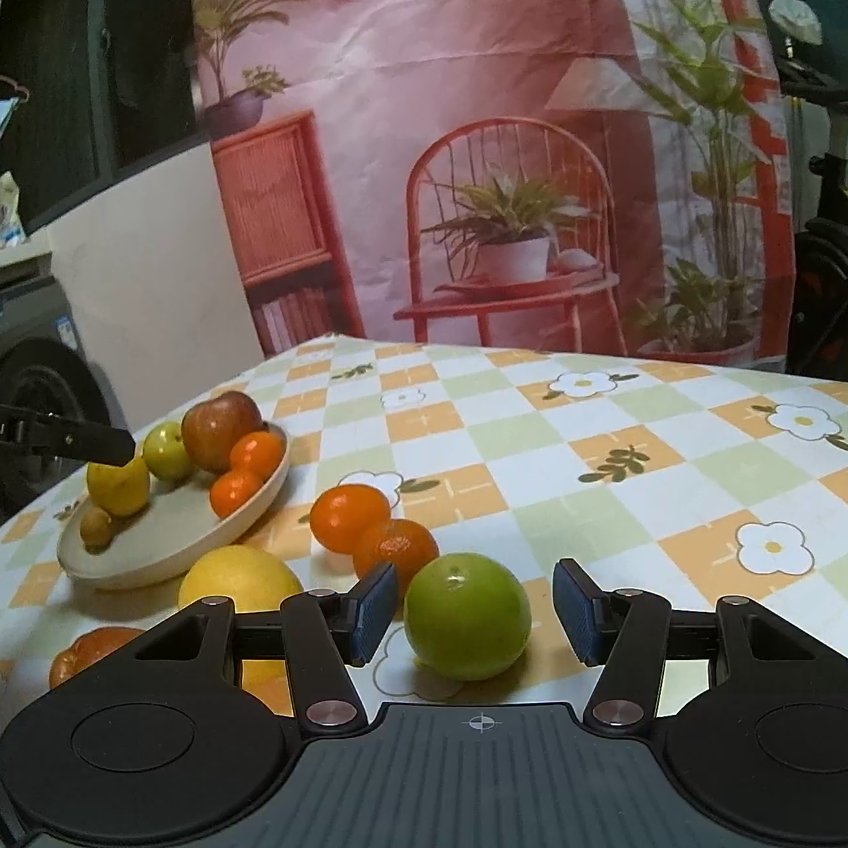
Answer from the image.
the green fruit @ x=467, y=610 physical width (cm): 4.3
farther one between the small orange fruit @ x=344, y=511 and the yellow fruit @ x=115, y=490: yellow fruit
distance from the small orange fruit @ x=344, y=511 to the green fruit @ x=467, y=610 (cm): 10.7
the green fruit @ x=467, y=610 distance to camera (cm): 14.7
